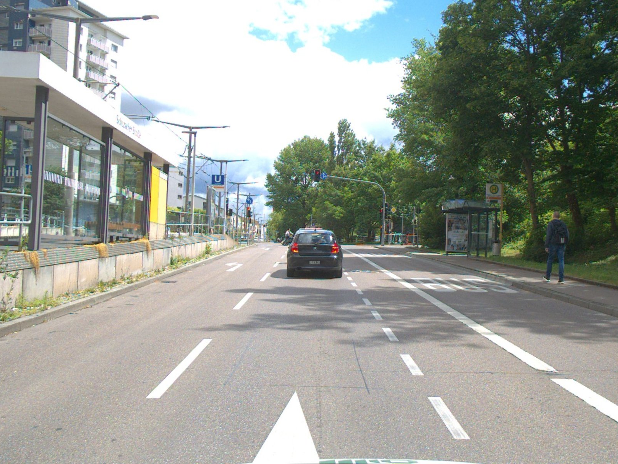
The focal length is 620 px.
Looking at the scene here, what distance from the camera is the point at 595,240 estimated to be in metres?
29.6

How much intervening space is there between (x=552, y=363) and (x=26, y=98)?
10.0 m

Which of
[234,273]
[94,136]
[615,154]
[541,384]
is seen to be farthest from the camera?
[615,154]

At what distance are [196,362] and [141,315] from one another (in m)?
4.00

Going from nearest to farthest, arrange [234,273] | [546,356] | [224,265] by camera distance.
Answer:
1. [546,356]
2. [234,273]
3. [224,265]

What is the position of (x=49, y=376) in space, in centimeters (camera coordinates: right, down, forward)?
(-259, 137, 637)

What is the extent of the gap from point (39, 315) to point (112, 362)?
11.4 ft

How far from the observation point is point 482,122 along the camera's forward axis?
30374 mm

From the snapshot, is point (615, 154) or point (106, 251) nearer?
point (106, 251)

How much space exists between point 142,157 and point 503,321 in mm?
12553

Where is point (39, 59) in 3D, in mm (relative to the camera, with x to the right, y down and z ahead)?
(-4444, -2710, 10492)

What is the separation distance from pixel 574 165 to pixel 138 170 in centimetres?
2373

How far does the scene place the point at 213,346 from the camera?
8.00 meters

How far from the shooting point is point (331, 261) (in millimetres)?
18252

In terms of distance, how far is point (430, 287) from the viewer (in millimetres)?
16173

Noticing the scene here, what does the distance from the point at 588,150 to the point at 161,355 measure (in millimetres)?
24115

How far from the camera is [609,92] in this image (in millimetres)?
24613

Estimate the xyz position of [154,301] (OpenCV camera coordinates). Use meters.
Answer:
(-3.07, 1.32, 12.60)

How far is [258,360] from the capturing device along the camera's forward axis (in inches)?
284

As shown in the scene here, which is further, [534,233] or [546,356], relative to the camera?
[534,233]

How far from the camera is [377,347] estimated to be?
26.3 feet

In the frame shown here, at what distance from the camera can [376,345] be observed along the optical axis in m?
8.17

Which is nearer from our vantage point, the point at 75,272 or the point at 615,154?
the point at 75,272
